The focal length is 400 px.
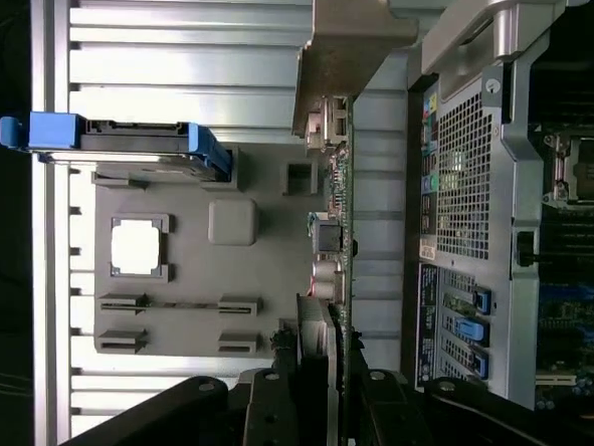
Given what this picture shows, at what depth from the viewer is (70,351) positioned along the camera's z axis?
15.24 inches

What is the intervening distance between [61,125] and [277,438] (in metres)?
0.220

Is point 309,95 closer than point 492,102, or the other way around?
point 309,95

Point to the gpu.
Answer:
(335, 248)

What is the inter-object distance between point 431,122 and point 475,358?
0.657ft

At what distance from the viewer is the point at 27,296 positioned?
123.5cm

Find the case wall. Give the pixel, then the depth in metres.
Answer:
(466, 179), 0.282 metres

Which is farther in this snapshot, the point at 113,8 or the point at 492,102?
the point at 113,8

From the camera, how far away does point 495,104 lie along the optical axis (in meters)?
0.236

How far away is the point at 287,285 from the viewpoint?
382mm

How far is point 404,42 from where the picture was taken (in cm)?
9.5

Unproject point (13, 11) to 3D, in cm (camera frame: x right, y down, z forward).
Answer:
(-88.6, -66.1, 123.6)

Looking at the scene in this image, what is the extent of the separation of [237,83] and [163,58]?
0.250 feet

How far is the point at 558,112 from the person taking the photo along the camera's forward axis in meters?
0.371

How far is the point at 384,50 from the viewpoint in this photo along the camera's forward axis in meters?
0.099

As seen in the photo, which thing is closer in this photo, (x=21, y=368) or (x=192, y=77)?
(x=192, y=77)

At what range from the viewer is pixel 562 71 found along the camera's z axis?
370 mm

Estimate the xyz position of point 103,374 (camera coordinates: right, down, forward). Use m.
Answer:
(-0.193, 0.151, 0.386)

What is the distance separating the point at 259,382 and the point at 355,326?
29.8 cm
